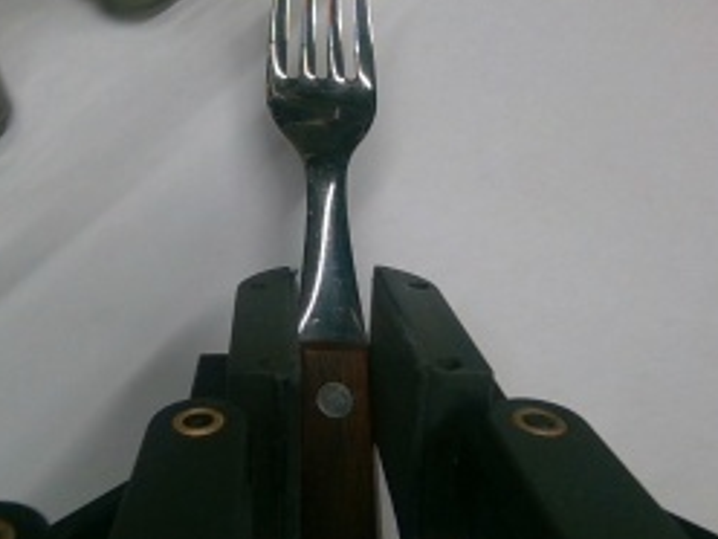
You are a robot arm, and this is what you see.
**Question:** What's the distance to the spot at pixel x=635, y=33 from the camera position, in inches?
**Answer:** 7.3 inches.

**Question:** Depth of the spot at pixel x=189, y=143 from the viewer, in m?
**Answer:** 0.141 meters.

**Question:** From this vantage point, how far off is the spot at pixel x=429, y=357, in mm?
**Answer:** 76 millimeters.

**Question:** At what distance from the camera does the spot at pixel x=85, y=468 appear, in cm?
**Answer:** 10.4 centimeters.

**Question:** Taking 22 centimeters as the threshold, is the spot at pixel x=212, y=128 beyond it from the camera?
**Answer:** No.

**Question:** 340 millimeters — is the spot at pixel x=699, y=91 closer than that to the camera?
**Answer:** Yes.

